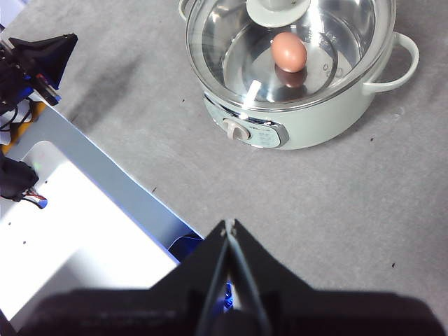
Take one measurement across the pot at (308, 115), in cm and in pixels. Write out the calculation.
Actual span: about 23.7 cm
Opposite edges: (196, 75), (412, 75)
Span in pixels = 412 - 196 = 216 px
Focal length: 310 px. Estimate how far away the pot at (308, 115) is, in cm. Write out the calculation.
Distance = focal length * actual span / span in pixels = 310 * 23.7 / 216 = 34.0 cm
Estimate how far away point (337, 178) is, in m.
0.436
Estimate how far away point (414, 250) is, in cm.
38.8
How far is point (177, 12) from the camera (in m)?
0.599
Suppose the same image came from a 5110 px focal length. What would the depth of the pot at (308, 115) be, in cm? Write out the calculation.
Distance = focal length * actual span / span in pixels = 5110 * 23.7 / 216 = 560.7 cm
